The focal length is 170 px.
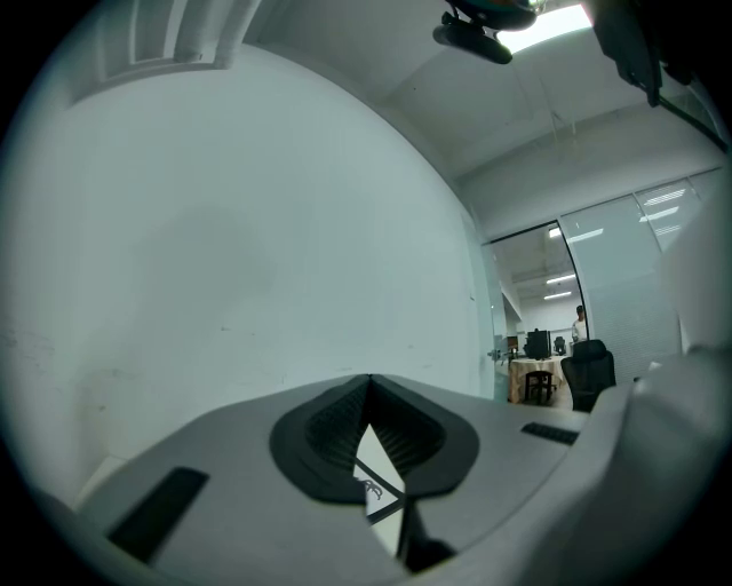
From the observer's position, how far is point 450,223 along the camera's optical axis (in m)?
1.105

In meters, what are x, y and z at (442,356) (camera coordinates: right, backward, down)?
(0.331, -0.707, 0.284)

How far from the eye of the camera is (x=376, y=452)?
374mm

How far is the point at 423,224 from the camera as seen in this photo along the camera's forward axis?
0.826m

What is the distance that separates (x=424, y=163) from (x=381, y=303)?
1.271 m

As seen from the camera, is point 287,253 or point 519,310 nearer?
point 287,253

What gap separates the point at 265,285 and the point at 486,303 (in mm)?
1305

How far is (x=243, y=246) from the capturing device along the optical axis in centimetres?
31.0

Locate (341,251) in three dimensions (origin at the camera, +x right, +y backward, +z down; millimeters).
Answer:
(-73, -471, -116)

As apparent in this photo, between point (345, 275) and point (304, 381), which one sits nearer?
point (304, 381)

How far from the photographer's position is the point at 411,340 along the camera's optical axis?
0.590m

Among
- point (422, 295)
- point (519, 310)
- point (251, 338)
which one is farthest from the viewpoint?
point (519, 310)

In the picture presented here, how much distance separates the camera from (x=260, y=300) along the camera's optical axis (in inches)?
12.49

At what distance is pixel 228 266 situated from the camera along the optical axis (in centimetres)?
28.6

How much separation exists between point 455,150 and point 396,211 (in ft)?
6.858

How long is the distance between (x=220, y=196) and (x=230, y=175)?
0.067m

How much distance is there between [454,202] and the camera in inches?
53.31

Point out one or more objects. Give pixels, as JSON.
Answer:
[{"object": "ceiling strip light", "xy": [549, 23]}]
